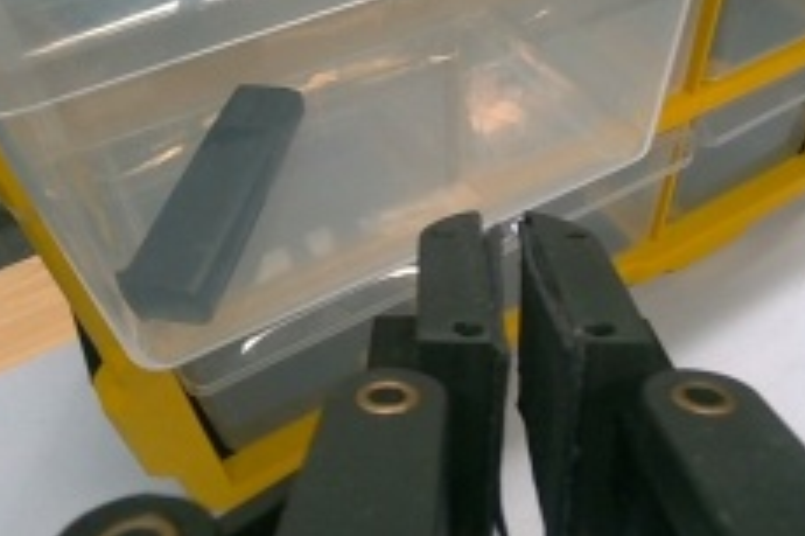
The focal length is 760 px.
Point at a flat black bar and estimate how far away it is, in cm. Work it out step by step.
Pixel: (211, 204)
Opposite edges: (150, 318), (293, 89)
Apparent size = sqrt((293 - 150)^2 + (318 - 89)^2) = 270 px
Actual size: about 4.5 cm
Depth = focal length * actual size / apparent size = 760 * 4.5 / 270 = 12.7 cm
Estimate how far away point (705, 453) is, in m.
0.064
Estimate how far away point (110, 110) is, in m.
0.099
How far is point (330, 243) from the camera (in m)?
0.138
